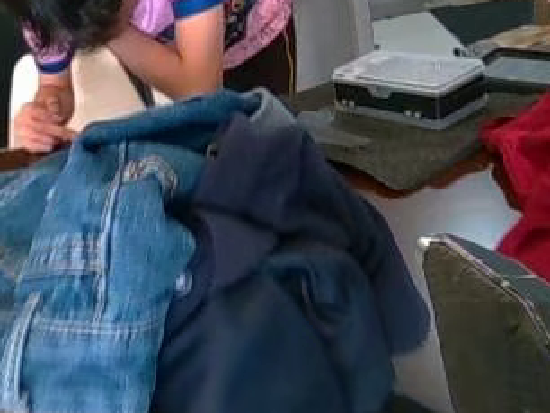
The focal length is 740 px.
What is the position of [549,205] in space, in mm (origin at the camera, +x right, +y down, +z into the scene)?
(204, -2, 587)

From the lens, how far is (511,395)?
0.092 m

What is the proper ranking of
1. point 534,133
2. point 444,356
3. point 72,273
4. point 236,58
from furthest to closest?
point 236,58 > point 534,133 > point 72,273 > point 444,356

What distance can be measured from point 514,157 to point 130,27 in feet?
1.841

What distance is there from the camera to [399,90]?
780 mm

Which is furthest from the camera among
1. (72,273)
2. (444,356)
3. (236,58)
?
(236,58)

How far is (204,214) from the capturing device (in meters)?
0.315

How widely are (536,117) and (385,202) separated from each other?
164 mm

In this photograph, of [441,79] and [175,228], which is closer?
[175,228]

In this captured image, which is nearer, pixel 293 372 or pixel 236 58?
pixel 293 372

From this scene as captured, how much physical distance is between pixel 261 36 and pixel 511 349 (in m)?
1.234

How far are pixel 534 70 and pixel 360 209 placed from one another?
21.51 inches

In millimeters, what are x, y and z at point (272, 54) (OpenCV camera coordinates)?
(-6, -276, 1316)

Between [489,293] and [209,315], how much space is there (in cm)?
22.0

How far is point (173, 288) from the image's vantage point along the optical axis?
300 mm

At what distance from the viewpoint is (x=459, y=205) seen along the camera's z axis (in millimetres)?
650

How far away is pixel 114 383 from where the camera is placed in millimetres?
284

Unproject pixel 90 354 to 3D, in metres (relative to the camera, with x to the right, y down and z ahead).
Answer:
(-0.072, 0.058, 0.283)

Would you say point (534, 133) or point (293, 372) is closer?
point (293, 372)

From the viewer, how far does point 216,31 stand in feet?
3.184

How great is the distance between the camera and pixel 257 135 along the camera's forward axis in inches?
13.53

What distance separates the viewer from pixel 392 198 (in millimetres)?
684

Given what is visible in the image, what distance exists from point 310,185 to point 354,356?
8.1 cm
